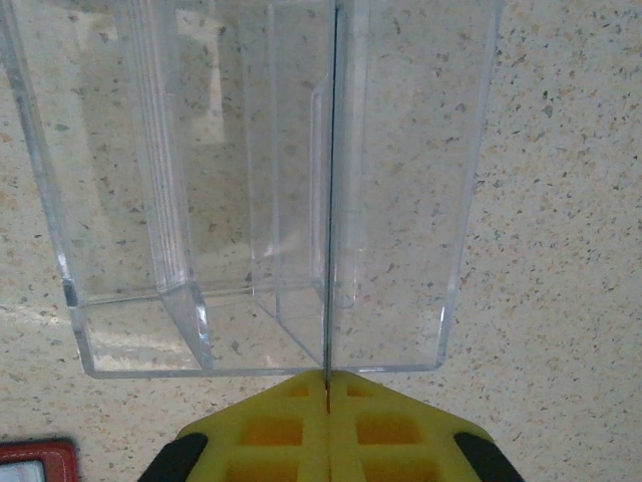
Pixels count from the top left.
Input: does the gripper need to shift right to line up with the red card
Reply YES or NO.
Output: NO.
Input: From the camera's perspective on the wrist, up or down to point at the red card?
Output: down
Input: What forward distance along the tool axis separates the fingertips from the red card (centimeters)?
Output: 4
